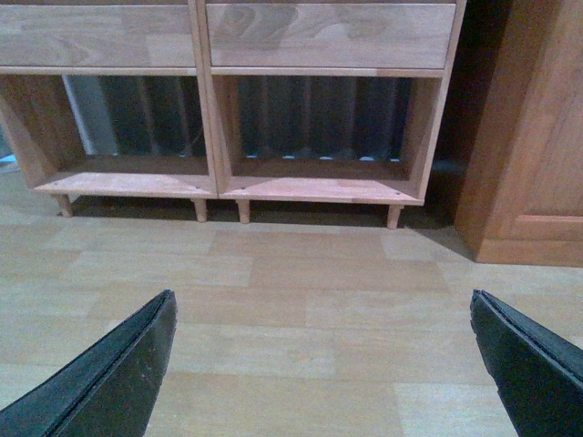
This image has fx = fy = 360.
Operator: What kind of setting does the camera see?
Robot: It is an indoor space with a pale wood-look floor and wooden furniture along the far side.
Operator: How far is the spot at pixel column 327, row 182 located from the darker cabinet at column 533, row 137?
Robot: That's roughly 0.552 meters.
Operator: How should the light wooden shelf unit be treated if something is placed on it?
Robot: Set things down gently to avoid scratches.
Operator: Distance from the spot at pixel column 127, row 46 to the spot at pixel column 202, row 303?
Robot: The distance is about 0.641 meters.
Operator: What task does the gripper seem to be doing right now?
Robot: No clear task; its jaws are open and empty.
